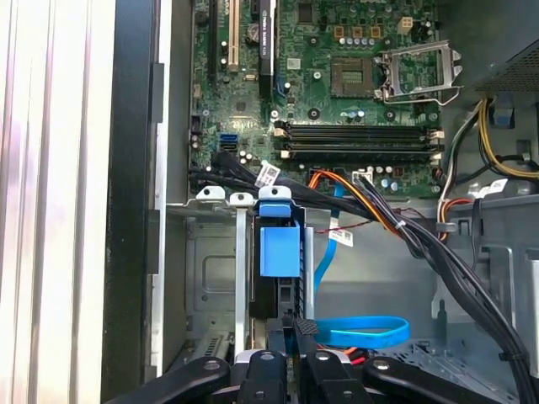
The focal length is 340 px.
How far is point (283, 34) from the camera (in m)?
0.332
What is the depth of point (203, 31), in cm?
32.9
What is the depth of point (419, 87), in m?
0.315
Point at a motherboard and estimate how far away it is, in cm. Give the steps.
Position in the image: (289, 76)
Edge pixels: (192, 99), (421, 99)
Apparent size = 421 - 192 = 229 px
True size: about 22.2 cm
Distance from the camera = focal length * true size / apparent size = 340 * 22.2 / 229 = 33.0 cm
